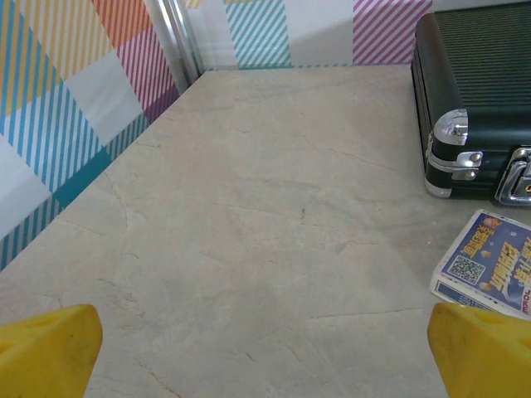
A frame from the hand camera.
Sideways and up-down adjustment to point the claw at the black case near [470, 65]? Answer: right 14.7 cm and up 5.8 cm
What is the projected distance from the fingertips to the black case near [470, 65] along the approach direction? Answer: 17.6 cm
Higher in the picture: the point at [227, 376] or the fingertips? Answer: the fingertips
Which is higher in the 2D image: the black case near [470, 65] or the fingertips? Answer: the black case near [470, 65]
